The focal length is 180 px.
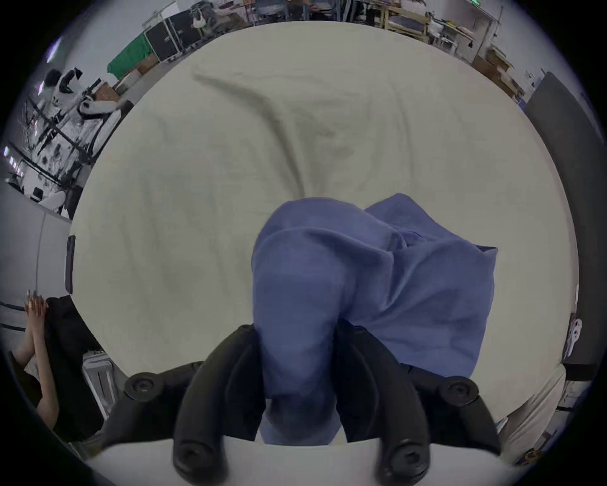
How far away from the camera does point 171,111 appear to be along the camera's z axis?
221 millimetres
